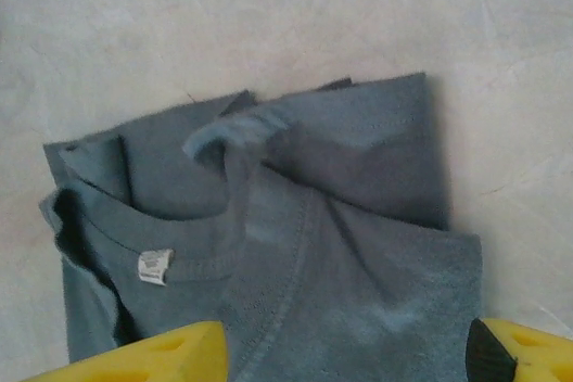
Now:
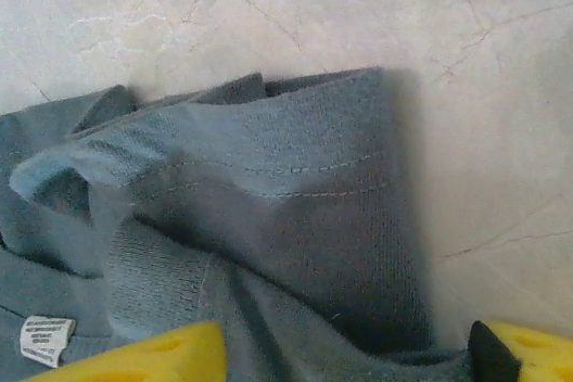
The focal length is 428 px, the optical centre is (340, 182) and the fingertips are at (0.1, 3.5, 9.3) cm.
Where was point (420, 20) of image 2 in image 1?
[473, 55]
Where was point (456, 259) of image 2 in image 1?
[488, 196]
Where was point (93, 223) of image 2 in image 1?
[226, 175]
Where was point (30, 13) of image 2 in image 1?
[191, 41]
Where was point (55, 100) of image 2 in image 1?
[199, 101]
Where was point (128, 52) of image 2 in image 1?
[268, 68]
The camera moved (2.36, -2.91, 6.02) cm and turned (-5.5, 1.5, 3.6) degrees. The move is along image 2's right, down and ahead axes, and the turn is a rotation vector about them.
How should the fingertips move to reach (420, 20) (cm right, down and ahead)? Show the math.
Same point in image 1: (473, 55)
Lens distortion: small, but the shift is too small to rely on once the turn is undone
Depth by eye ≈ 8.4 cm
Right of the camera = (x − centre x) × depth / focal length = (420 − 340) × 8.4 / 428 = 1.6 cm
Down from the camera = (y − centre y) × depth / focal length = (20 − 182) × 8.4 / 428 = -3.2 cm
From the fingertips = (right, down, depth) − fingertips = (1.6, -3.2, 8.4) − (0.1, 3.5, 9.3) = (1.5, -6.7, -0.9) cm
Between the fingers? no
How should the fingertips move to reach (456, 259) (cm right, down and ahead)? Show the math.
Same point in image 1: (488, 196)
Lens distortion: small
Without the rotation = (488, 196) rotated by (5.5, -1.5, -3.6) degrees = (475, 146)
Disparity in y = 146 − 259 = -113 px
Pixels from centre = 146 − 182 = -36 px
Depth = (focal length × move down − pixels from centre × move ahead) / disparity = (428 × (-2.91) − (-36) × 6.02) / (-113) = (-1245.48 − (-216.72)) / (-113) = -1028.76 / (-113) = 9.1 cm
Right of the camera = (x − centre x) × depth / focal length = (456 − 340) × 9.1 / 428 = 2.5 cm
Down from the camera = (y − centre y) × depth / focal length = (259 − 182) × 9.1 / 428 = 1.6 cm
From the fingertips = (right, down, depth) − fingertips = (2.5, 1.6, 9.1) − (0.1, 3.5, 9.3) = (2.4, -1.9, -0.2) cm
Between the fingers? maybe
